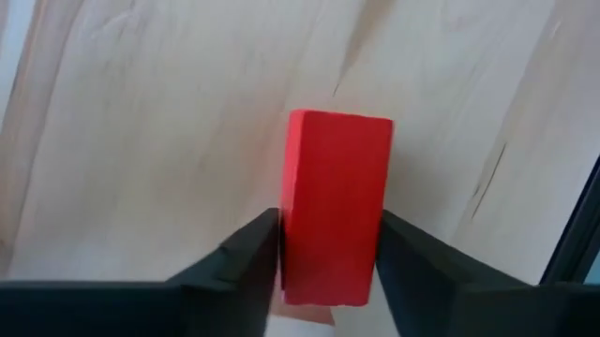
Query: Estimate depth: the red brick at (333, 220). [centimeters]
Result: 9.2
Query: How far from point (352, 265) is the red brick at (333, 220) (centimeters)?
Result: 1.6
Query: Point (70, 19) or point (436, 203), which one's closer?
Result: point (70, 19)
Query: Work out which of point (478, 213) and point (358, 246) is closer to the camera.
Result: point (358, 246)
